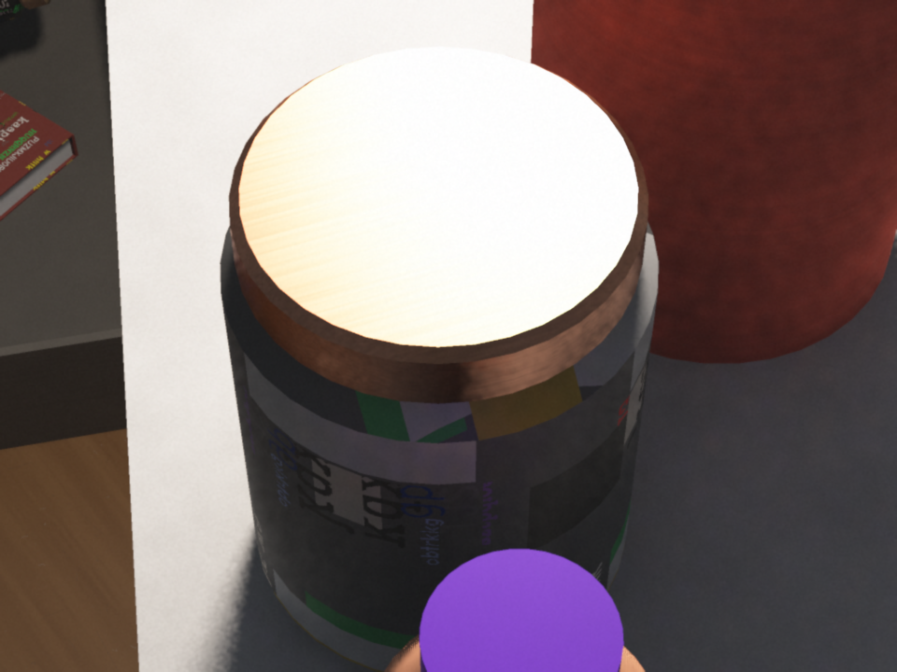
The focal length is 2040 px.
From where this photo was taken, how far away is the spot at pixel (614, 155)? Round it. Tell me briefly.
About 0.35 m from the camera.
From where this photo was taken, how far away is the jar at pixel (434, 332)? Round it. Tell me briefly.
About 0.33 m from the camera.
From where this photo was taken, how far away is the spot at pixel (363, 223)? Round it. Tell me briefly.
About 0.34 m from the camera.
From where this photo was taken, how far away is the spot at pixel (80, 356)? Round it. Tell me briefly.
About 0.98 m from the camera.
From where this photo was taken, how far away is the spot at pixel (84, 138)? Round it. Tell me briefly.
About 1.15 m from the camera.
From where this photo was taken, how far away is the spot at pixel (637, 242)? Round it. Tell me briefly.
About 0.34 m from the camera.
the depth at the spot at pixel (348, 196)? Round it. Tell me briefly.
Approximately 0.35 m.
